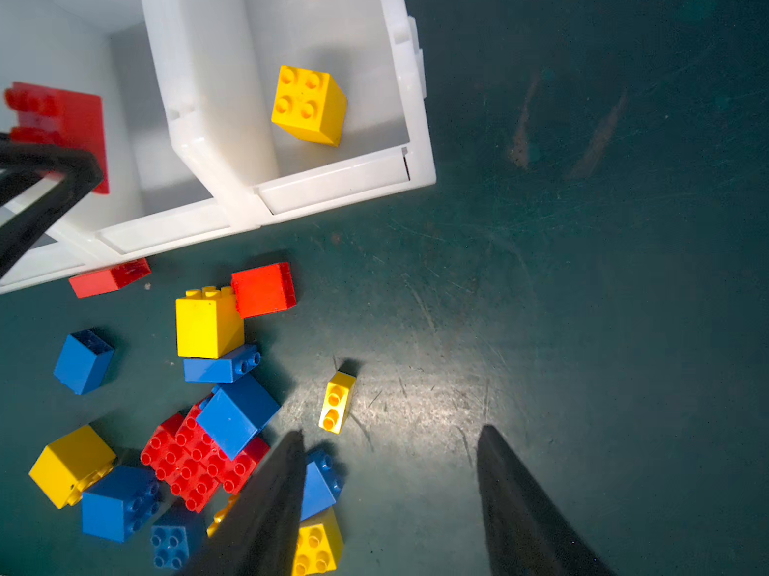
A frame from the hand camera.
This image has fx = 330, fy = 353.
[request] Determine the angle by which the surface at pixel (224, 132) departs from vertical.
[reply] approx. 2 deg
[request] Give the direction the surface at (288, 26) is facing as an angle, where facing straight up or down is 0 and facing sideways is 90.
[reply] approx. 1 deg
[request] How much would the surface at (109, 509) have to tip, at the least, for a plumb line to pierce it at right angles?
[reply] approx. 2 deg
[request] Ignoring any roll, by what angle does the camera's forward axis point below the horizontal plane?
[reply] approx. 77 deg
